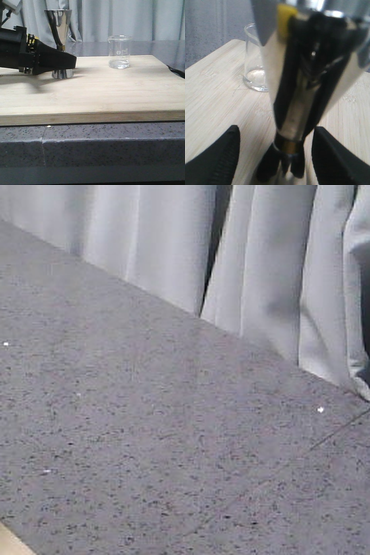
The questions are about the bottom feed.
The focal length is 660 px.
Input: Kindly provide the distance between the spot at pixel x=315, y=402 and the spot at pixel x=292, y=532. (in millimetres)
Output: 165mm
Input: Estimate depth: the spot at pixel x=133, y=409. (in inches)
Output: 19.6in
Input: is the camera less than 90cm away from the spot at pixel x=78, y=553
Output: Yep
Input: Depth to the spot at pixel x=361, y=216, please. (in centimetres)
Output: 49.4cm
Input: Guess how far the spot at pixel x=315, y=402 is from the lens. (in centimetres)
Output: 54.8cm
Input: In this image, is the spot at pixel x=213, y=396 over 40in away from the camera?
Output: Nope
